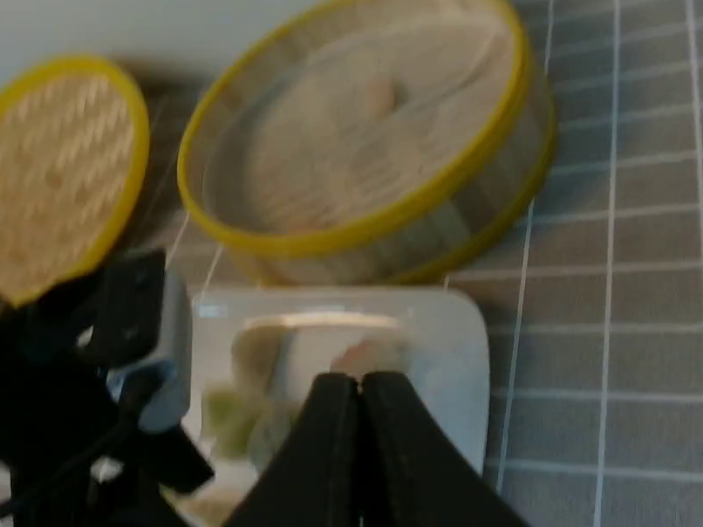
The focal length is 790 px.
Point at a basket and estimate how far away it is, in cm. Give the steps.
Location: (369, 141)
Endpoints: (198, 224), (538, 67)
Apparent size = √((538 − 198)² + (224 − 67)²) = 374 px
Physical size ≈ 24.0 cm
Distance from the camera = focal length × physical size / apparent size = 790 × 24.0 / 374 = 50.7 cm
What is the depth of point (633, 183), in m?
0.464
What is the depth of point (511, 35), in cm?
49.5
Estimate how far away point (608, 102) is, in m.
0.512
